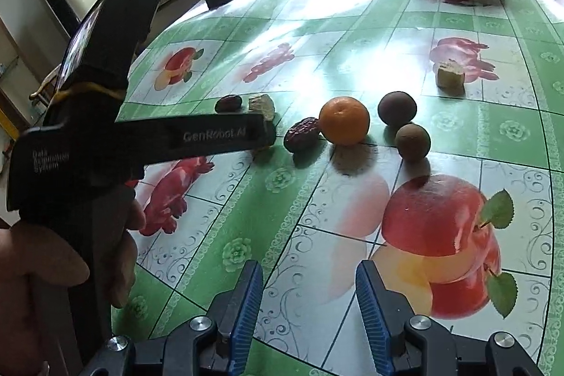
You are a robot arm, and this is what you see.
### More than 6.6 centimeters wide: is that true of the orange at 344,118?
nope

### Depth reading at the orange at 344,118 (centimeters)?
17 centimeters

